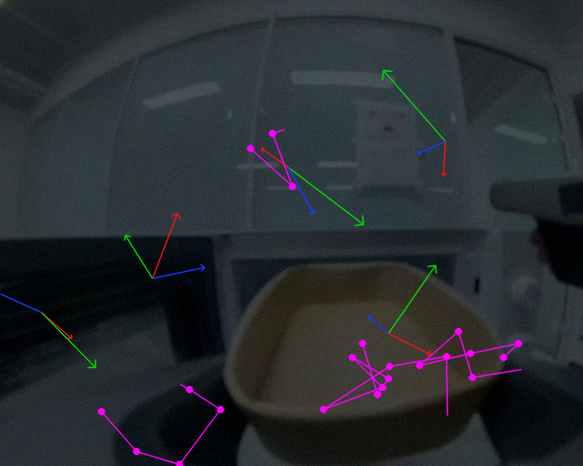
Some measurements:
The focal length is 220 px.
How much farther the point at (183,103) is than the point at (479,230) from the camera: 40.7 inches.
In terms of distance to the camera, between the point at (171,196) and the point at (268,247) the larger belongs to the point at (171,196).
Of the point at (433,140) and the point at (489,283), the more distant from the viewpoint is the point at (433,140).
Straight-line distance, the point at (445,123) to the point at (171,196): 58.6 inches.
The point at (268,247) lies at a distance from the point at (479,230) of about 9.7 inches.
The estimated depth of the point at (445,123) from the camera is 35.6 inches.
